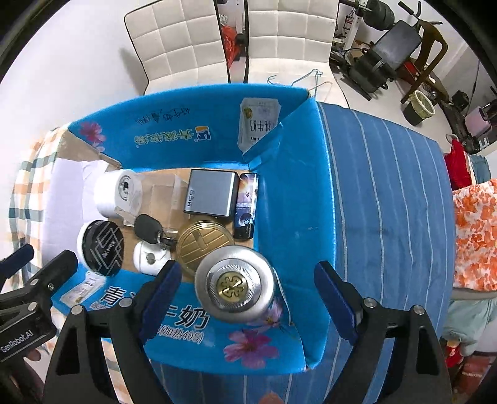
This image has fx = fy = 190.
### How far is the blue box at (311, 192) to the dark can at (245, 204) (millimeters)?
about 89 millimeters

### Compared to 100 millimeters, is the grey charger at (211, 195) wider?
no

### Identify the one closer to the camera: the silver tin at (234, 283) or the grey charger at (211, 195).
the silver tin

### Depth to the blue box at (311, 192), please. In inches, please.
about 5.7 inches

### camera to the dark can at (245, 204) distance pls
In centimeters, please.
about 21.7 centimeters

